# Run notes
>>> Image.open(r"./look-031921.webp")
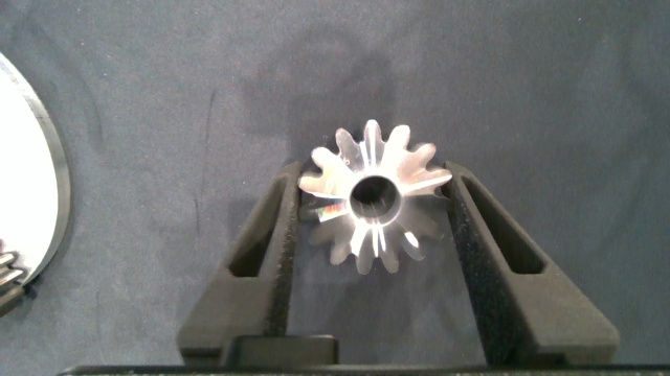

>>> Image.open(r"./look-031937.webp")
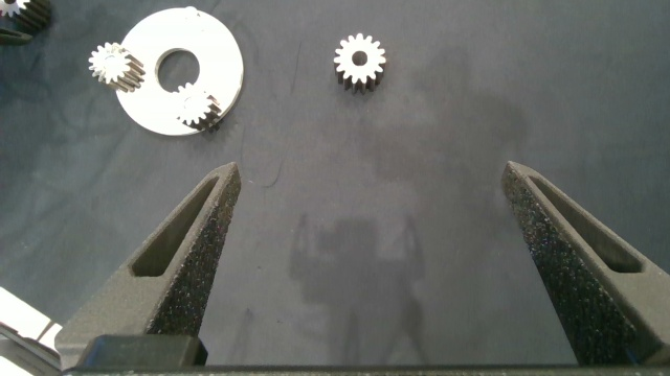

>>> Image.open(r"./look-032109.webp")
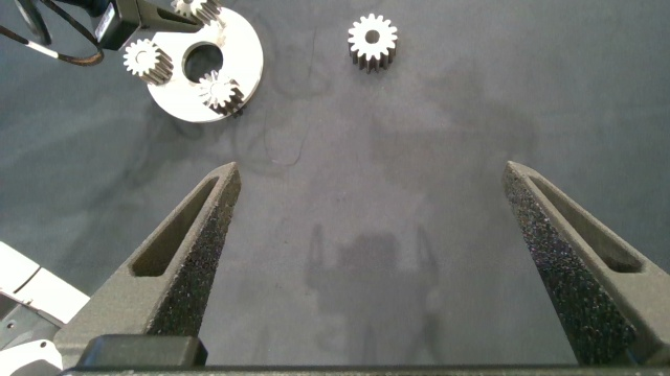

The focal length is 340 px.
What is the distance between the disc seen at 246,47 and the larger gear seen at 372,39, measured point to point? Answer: 14.1 cm
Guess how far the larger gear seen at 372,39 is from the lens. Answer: 35.6 cm
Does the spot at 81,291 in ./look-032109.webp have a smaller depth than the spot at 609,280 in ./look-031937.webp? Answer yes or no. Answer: no
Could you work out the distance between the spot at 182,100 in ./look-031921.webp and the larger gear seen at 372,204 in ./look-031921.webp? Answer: 8.6 cm
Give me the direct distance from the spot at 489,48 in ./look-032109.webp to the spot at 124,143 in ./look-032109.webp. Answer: 42.2 cm
